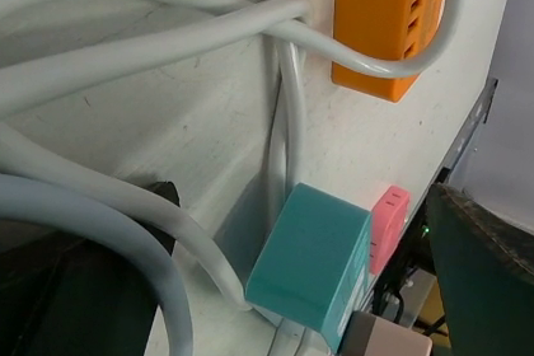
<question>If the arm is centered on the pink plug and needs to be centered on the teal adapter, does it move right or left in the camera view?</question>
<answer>left</answer>
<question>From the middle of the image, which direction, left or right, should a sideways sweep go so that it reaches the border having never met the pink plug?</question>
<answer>left</answer>
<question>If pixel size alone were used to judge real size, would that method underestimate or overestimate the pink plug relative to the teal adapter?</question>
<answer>underestimate</answer>
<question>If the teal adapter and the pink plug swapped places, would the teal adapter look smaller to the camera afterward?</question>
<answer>yes</answer>
